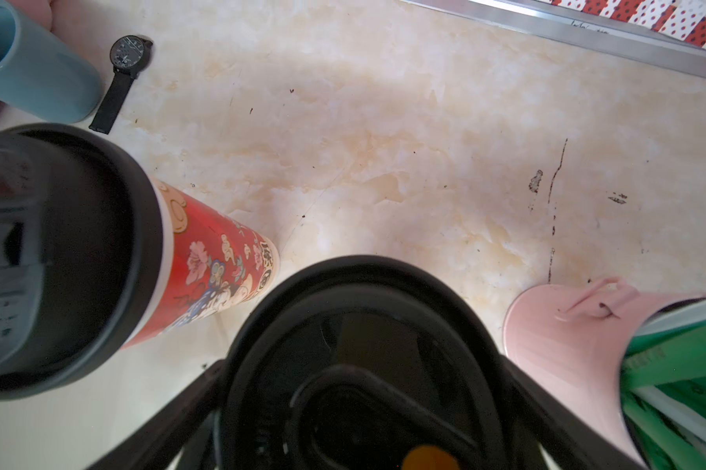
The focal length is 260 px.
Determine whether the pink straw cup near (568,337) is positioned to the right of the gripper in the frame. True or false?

True.

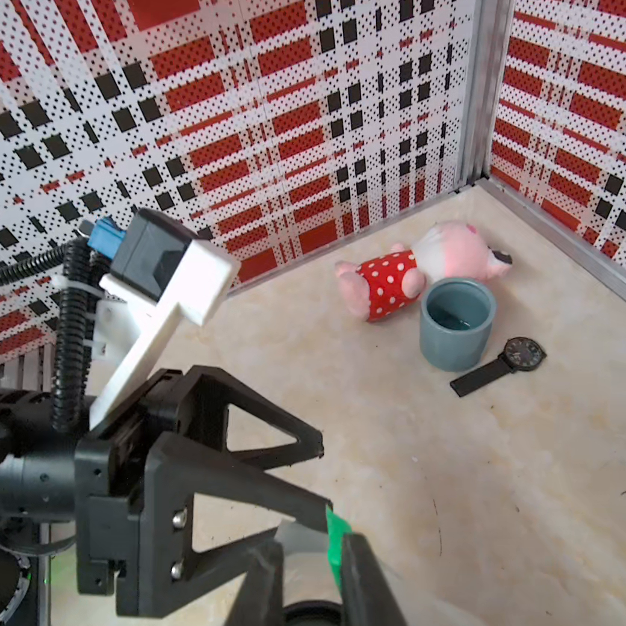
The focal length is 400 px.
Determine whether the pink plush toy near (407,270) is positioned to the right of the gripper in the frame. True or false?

True.

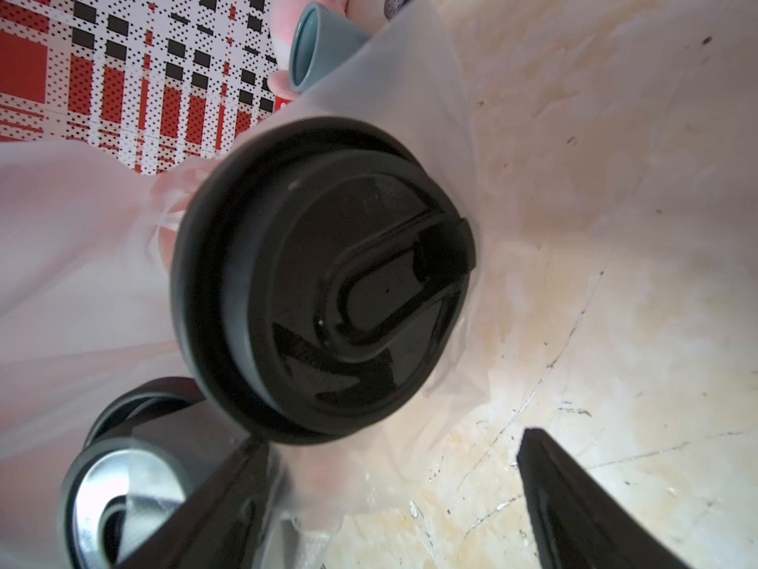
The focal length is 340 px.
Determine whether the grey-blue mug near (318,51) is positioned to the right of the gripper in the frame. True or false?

False.

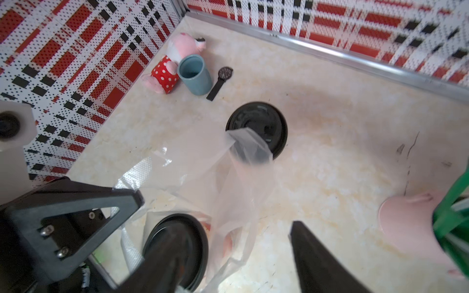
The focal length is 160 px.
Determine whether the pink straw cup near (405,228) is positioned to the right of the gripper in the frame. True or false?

True.

